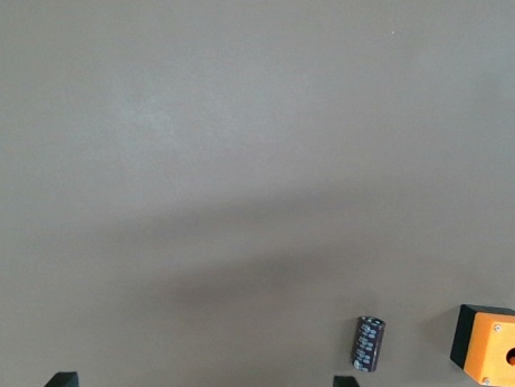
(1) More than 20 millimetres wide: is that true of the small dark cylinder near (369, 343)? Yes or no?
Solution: yes
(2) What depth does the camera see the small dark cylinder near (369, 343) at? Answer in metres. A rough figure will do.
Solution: 0.53
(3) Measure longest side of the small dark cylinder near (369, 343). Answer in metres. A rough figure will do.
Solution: 0.07
